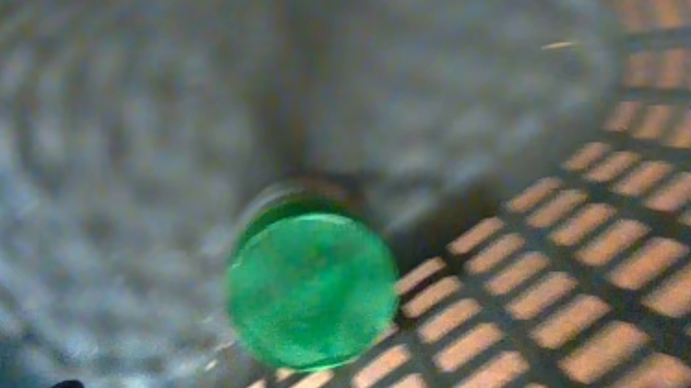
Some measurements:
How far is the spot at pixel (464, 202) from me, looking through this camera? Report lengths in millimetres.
approx. 317 millimetres
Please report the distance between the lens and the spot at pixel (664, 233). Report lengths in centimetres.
approx. 22.0 centimetres
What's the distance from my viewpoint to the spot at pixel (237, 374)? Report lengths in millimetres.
approx. 315 millimetres
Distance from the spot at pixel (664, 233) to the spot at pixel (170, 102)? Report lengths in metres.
approx. 0.226 metres
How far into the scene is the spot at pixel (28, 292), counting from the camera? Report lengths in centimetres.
approx. 30.6 centimetres
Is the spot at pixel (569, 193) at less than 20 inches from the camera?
yep
